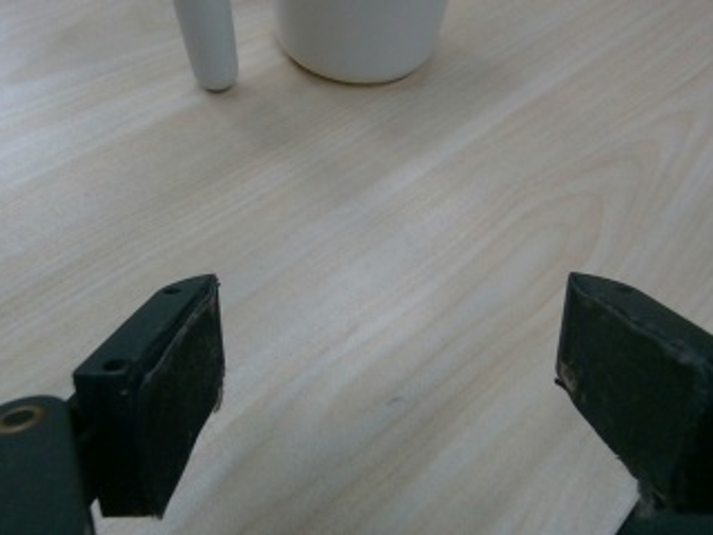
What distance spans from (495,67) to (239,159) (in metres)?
0.12

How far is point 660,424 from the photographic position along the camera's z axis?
0.07 meters

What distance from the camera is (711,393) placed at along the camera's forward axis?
2.45 inches

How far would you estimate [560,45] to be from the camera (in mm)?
229

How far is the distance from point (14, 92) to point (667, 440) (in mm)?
226

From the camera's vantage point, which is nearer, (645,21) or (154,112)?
(154,112)

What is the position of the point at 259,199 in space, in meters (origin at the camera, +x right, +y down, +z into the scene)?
(-0.033, -0.023, 0.163)

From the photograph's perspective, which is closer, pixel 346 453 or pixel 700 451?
pixel 700 451

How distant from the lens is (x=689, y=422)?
0.212 ft

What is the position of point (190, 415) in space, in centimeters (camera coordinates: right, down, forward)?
(-2.8, 2.5, 8.1)

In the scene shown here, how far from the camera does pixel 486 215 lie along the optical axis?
0.553 ft

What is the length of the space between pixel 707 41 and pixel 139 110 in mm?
272

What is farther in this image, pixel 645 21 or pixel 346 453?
pixel 645 21

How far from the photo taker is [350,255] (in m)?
0.15

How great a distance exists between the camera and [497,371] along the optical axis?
0.14m

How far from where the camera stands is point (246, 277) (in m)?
0.15

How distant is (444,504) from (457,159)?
0.12 metres
